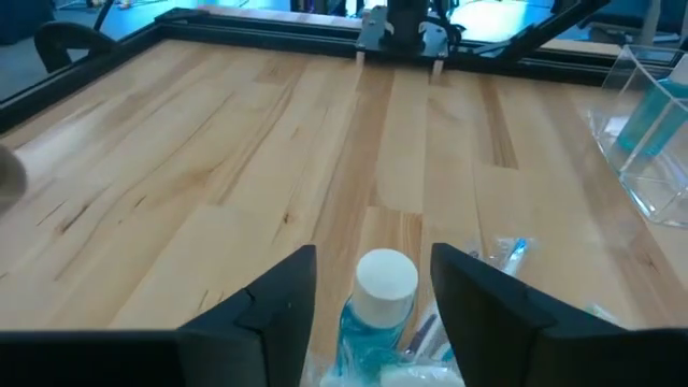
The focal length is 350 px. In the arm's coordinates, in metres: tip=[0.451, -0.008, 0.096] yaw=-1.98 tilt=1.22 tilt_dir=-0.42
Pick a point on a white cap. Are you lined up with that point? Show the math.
White cap: pixel (385, 284)
Going straight down, the gripper lands at: (372, 297)
Offset right in the picture ≈ 0.004 m
Offset up in the picture ≈ 0.003 m
Picture right, in the arm's axes = (cos(yaw), sin(yaw)) = (cos(-1.98), sin(-1.98)) = (-0.398, -0.917)
Picture up, in the arm's axes = (-sin(yaw), cos(yaw)) = (0.917, -0.398)
Move = offset right × picture right + offset up × picture up = 0.004 × (-0.398, -0.917) + 0.003 × (0.917, -0.398) = (0.001, -0.005) m
Target = tip + move = (0.451, -0.008) + (0.001, -0.005) = (0.452, -0.013) m
Length of the move = √(0.001² + (-0.005)²) = 0.005 m
Lined up (within 0.02 m)? 0.005 < 0.02, so yes
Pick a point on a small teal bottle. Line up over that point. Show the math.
Small teal bottle: pixel (378, 305)
Going straight down, the gripper lands at: (372, 297)
Offset right in the picture ≈ 0.002 m
Offset up in the picture ≈ -0.001 m
Picture right, in the arm's axes = (cos(yaw), sin(yaw)) = (cos(-1.98), sin(-1.98)) = (-0.398, -0.917)
Picture up, in the arm's axes = (-sin(yaw), cos(yaw)) = (0.917, -0.398)
Move = offset right × picture right + offset up × picture up = 0.002 × (-0.398, -0.917) + (-0.001) × (0.917, -0.398) = (-0.002, -0.001) m
Target = tip + move = (0.451, -0.008) + (-0.002, -0.001) = (0.449, -0.009) m
Length of the move = √((-0.002)² + (-0.001)²) = 0.002 m
Already lined up (within 0.02 m)? 0.002 < 0.02, so yes
